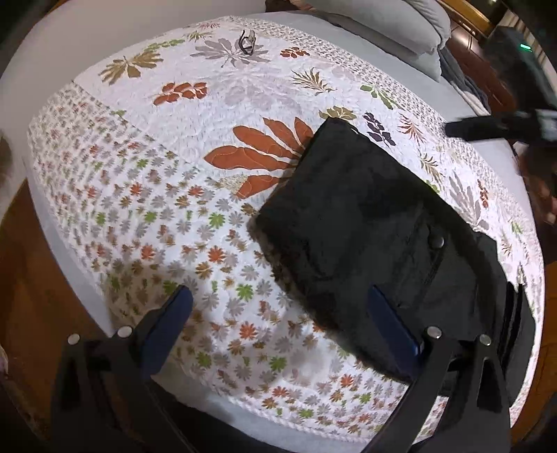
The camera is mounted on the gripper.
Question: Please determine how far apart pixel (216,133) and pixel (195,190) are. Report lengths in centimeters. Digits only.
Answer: 7.8

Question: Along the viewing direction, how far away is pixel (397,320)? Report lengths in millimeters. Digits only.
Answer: 76

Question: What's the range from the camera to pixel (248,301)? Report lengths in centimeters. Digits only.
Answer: 15.9

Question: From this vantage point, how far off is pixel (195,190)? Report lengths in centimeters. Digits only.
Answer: 18.3

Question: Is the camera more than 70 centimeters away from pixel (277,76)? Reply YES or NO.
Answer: NO.

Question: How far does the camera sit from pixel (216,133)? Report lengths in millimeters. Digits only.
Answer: 215

